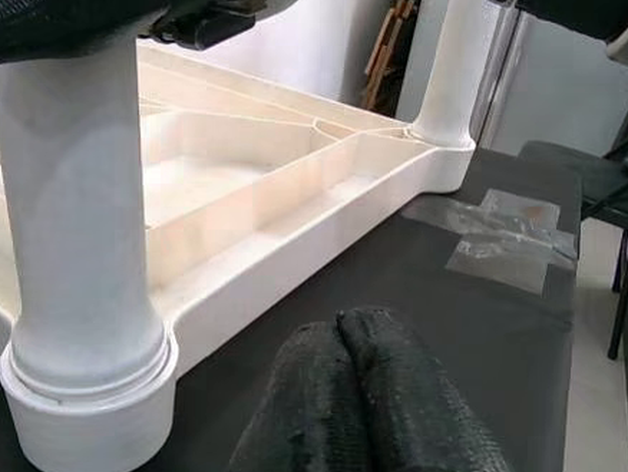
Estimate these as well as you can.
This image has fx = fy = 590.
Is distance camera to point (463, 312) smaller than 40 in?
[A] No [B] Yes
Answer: [B]
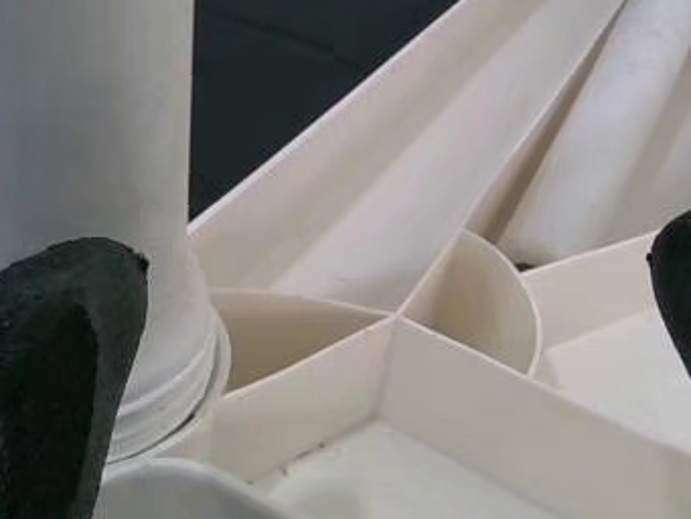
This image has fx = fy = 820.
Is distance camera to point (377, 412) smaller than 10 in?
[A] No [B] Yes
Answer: [B]
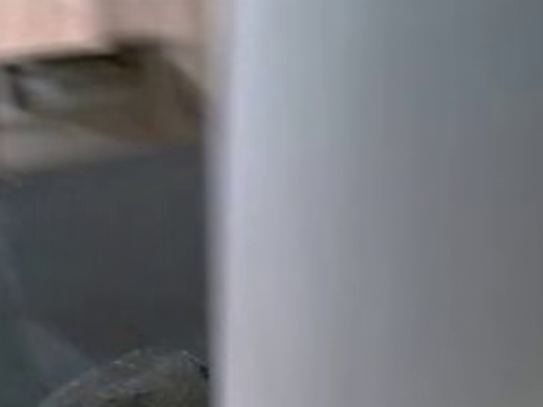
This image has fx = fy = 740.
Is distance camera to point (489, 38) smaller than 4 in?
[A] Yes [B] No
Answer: [A]
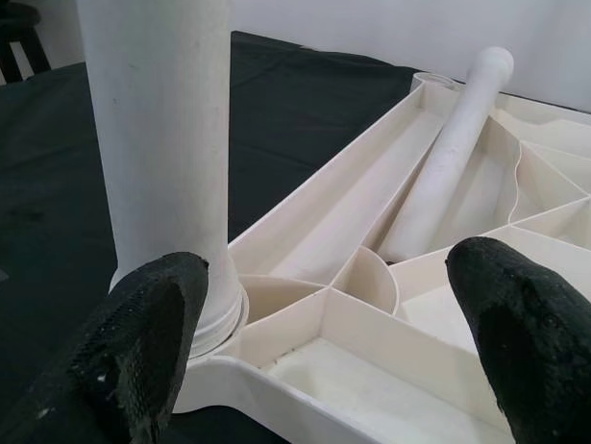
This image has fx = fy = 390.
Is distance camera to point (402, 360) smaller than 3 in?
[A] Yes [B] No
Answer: [B]
